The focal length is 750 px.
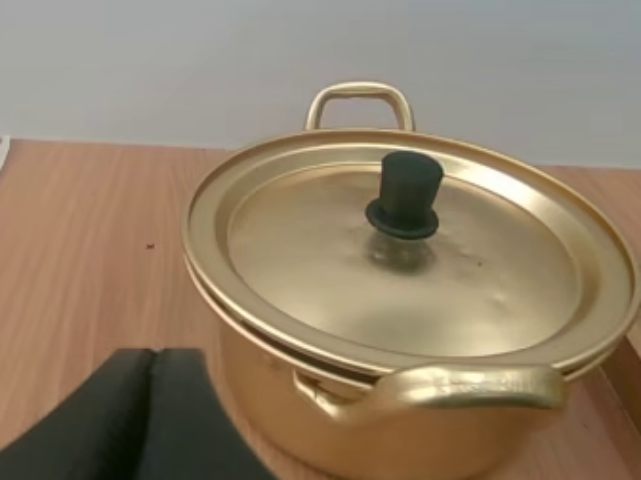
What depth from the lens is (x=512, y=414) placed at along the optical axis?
9.39 inches

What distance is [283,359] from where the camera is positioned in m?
0.237

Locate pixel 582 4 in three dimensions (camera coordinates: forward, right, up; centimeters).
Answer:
(45.7, 15.7, 14.3)

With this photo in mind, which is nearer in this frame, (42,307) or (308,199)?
(308,199)

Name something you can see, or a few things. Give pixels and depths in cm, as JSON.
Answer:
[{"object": "pot", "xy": [454, 433], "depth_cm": 24.7}]

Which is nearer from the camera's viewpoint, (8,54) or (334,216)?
(334,216)

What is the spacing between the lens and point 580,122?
0.504 metres

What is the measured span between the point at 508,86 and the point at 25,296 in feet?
1.053

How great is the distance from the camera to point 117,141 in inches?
19.05

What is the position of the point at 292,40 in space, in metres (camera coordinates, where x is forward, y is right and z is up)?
(0.454, -0.017, 0.123)

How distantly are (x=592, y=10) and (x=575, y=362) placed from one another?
30.0 cm

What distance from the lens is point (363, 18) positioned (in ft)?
1.476

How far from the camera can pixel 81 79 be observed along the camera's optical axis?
0.456m

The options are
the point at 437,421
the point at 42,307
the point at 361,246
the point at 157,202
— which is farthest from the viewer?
the point at 157,202

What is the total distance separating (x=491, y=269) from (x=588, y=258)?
0.136 ft

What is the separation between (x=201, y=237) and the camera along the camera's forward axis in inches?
10.75

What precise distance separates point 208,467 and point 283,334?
158 millimetres

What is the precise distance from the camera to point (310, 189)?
31.7 cm
